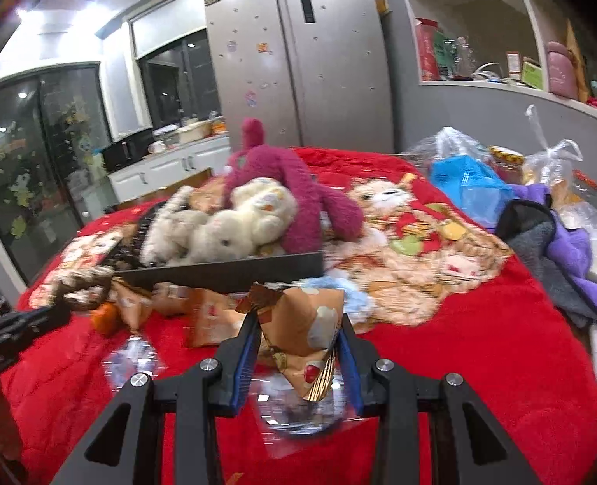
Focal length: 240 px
1. Where along the depth axis is the spot at (425, 322), counting from the camera?
The spot at (425, 322) has a depth from the camera of 16.3 cm.
2. What distance separates the spot at (498, 207) from the camera?
From where the picture was taken, the spot at (498, 207) is about 23.3 cm away.
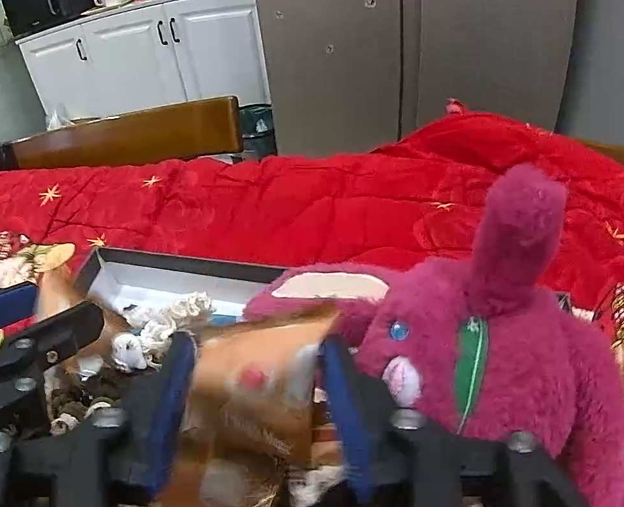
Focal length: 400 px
3. Where along the depth axis is the spot at (382, 364), counting from the camera?
The spot at (382, 364) has a depth from the camera of 13.3 cm.
4. What distance separates the spot at (281, 3) from the camera?
From where the picture was taken, the spot at (281, 3) is about 89.6 cm away.
